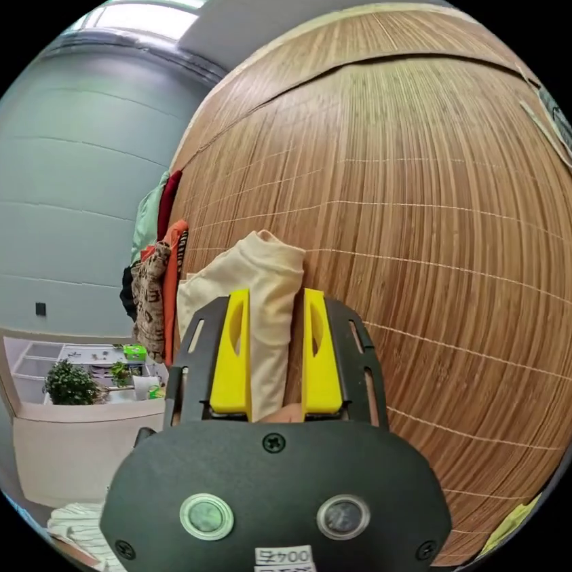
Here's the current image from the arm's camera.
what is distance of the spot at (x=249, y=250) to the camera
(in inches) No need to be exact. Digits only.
8
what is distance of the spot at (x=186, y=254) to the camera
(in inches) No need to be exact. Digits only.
18
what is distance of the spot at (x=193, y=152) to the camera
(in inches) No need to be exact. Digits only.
24
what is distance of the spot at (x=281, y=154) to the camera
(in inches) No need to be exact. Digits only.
10
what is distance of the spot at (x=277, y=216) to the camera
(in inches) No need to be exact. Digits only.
10
